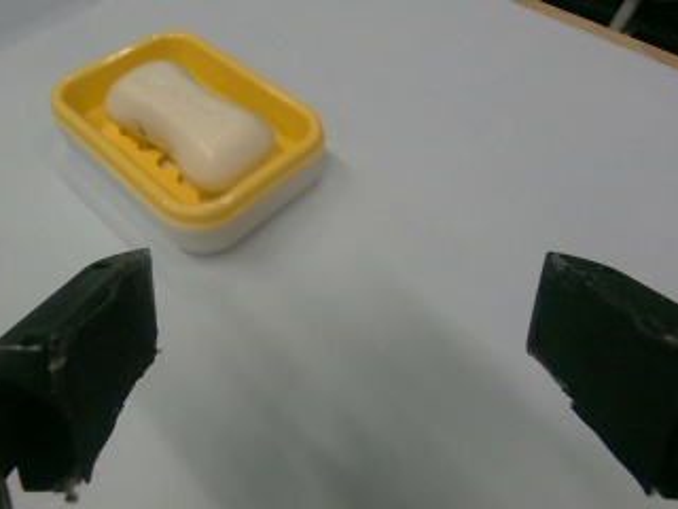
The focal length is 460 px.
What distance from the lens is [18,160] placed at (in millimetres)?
241

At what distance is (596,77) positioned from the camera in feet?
1.091

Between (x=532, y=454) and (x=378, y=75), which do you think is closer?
(x=532, y=454)

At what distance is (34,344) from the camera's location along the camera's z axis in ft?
0.189

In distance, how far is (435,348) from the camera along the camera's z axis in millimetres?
205

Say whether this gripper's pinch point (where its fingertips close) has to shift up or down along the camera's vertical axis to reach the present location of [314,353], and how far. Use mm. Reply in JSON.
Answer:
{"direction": "down", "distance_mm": 36}

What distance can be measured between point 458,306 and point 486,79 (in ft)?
0.593

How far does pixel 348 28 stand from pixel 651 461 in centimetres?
34.0

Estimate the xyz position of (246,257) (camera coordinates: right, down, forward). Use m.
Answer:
(-0.045, 0.002, 0.220)

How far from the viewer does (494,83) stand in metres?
0.319

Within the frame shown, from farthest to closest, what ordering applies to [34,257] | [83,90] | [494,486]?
[83,90]
[34,257]
[494,486]

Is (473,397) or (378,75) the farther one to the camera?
(378,75)

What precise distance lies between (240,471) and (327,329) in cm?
6.7

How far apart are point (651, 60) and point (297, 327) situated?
32.8cm

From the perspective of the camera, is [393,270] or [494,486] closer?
[494,486]

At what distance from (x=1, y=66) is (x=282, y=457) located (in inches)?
12.14

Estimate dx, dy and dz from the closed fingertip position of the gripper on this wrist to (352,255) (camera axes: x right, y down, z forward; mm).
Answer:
(8, -6, 116)

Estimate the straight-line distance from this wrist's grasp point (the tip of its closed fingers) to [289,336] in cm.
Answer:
9.5

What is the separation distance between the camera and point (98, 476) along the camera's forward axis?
161 mm

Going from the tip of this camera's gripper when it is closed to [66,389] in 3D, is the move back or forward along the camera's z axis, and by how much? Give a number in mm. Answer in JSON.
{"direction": "back", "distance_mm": 53}

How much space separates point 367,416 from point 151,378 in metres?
0.089

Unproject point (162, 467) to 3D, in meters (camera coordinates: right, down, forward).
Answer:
(-0.066, 0.079, 0.165)

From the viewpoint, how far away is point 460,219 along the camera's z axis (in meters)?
0.248

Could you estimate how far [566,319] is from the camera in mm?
85

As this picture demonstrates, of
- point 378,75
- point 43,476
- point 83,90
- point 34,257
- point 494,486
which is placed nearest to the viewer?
point 43,476

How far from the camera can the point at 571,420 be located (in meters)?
0.193

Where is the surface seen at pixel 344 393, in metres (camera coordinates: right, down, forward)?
(0.002, 0.057, 0.189)
